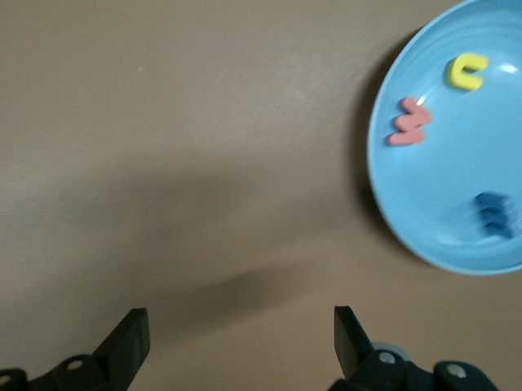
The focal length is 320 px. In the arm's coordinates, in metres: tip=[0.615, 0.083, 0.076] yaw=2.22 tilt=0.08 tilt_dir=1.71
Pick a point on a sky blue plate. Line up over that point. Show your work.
Sky blue plate: at (456, 204)
Going straight down, the gripper lands at: (240, 258)
Offset right in the image ~ 0.170 m
Offset up in the image ~ 0.038 m
Image right, in the arm's axes = (cos(yaw), sin(yaw)) = (cos(2.22), sin(2.22)) = (-0.605, 0.797)
Image up, in the arm's axes = (-sin(yaw), cos(yaw)) = (-0.797, -0.605)
Move = offset right * image right + offset up * image up = 0.170 * (-0.605, 0.797) + 0.038 * (-0.797, -0.605) = (-0.133, 0.113) m
Goal = tip + move = (0.615, 0.083) + (-0.133, 0.113) = (0.482, 0.196) m
Distance to move = sqrt((-0.133)**2 + 0.113**2) = 0.175 m
Already lined up (within 0.02 m)? 0.175 >= 0.02, so no
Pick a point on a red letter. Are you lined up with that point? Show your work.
Red letter: at (408, 121)
Going straight down, the gripper lands at: (240, 258)
Offset right in the image ~ 0.123 m
Offset up in the image ~ 0.103 m
Image right, in the arm's axes = (cos(yaw), sin(yaw)) = (cos(2.22), sin(2.22)) = (-0.605, 0.797)
Image up, in the arm's axes = (-sin(yaw), cos(yaw)) = (-0.797, -0.605)
Move = offset right * image right + offset up * image up = 0.123 * (-0.605, 0.797) + 0.103 * (-0.797, -0.605) = (-0.157, 0.036) m
Goal = tip + move = (0.615, 0.083) + (-0.157, 0.036) = (0.458, 0.119) m
Distance to move = sqrt((-0.157)**2 + 0.036**2) = 0.161 m
Lined up (within 0.02 m)? 0.161 >= 0.02, so no
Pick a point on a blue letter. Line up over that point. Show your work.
Blue letter: at (494, 214)
Going straight down, the gripper lands at: (240, 258)
Offset right in the image ~ 0.198 m
Offset up in the image ~ 0.031 m
Image right, in the arm's axes = (cos(yaw), sin(yaw)) = (cos(2.22), sin(2.22)) = (-0.605, 0.797)
Image up, in the arm's axes = (-sin(yaw), cos(yaw)) = (-0.797, -0.605)
Move = offset right * image right + offset up * image up = 0.198 * (-0.605, 0.797) + 0.031 * (-0.797, -0.605) = (-0.144, 0.139) m
Goal = tip + move = (0.615, 0.083) + (-0.144, 0.139) = (0.471, 0.222) m
Distance to move = sqrt((-0.144)**2 + 0.139**2) = 0.200 m
Already lined up (within 0.02 m)? 0.200 >= 0.02, so no
